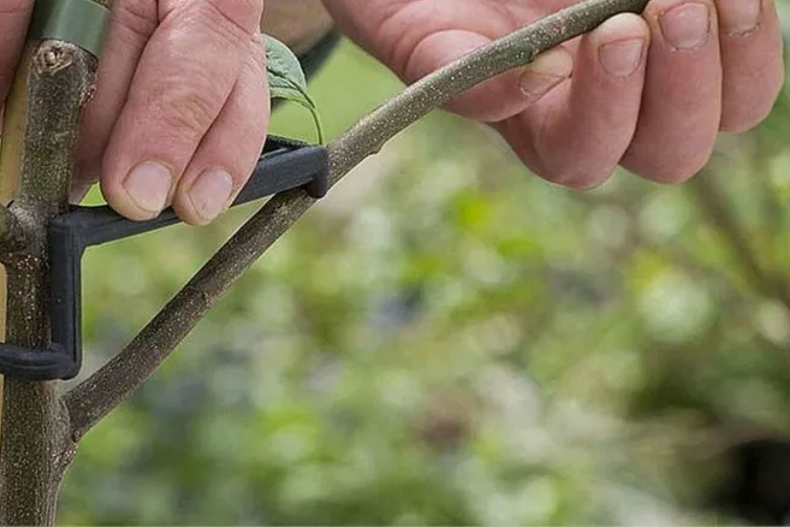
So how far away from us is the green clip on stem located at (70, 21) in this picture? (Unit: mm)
about 522 mm
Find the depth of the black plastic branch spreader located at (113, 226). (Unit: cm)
about 52.2 cm
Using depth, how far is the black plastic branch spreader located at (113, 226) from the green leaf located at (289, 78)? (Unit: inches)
about 3.7 in
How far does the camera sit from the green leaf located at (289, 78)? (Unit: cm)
about 59.9 cm
